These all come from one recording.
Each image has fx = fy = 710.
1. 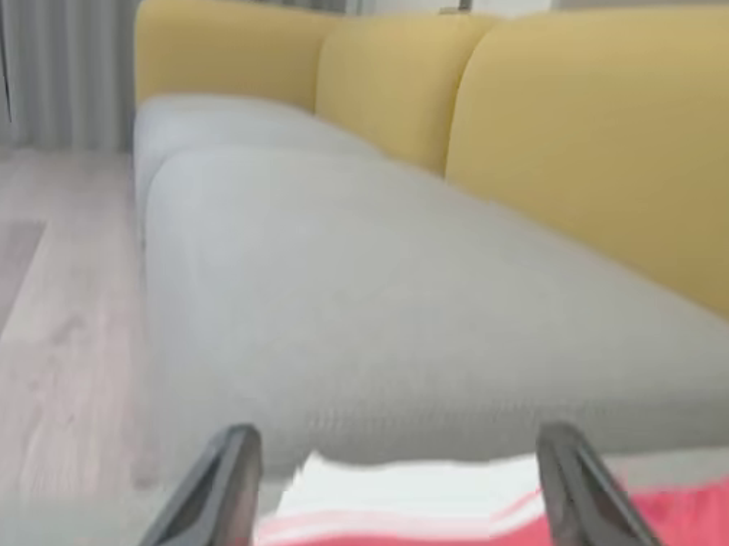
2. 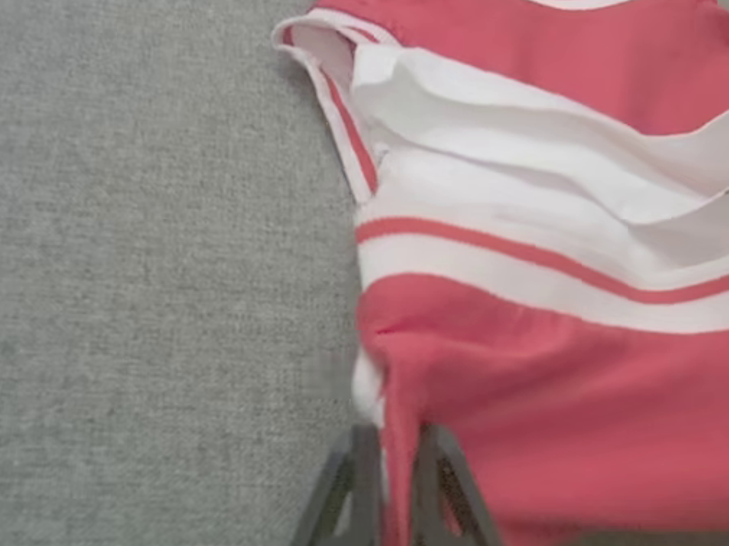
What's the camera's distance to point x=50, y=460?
about 0.4 feet
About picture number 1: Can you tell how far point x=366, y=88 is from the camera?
about 6.8 feet
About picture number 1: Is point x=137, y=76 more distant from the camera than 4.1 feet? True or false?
true
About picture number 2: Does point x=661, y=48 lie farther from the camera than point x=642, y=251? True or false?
true
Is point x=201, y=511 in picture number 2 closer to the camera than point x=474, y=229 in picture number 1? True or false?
true
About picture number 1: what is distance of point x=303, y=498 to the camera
about 1.0 feet
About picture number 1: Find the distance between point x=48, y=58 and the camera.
about 10.7 feet
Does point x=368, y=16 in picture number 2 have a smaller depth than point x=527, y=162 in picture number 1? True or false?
true
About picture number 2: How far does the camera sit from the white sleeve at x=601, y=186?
about 0.6 feet
